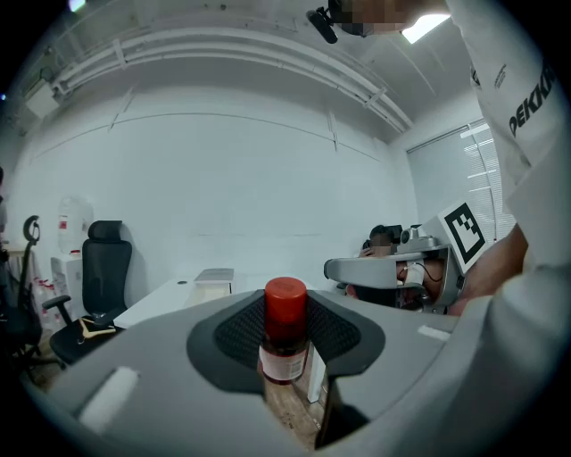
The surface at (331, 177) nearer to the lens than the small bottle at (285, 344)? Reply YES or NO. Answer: NO
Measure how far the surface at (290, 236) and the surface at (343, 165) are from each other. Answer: Approx. 107.7 cm
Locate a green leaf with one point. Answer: I can't spot any green leaf.
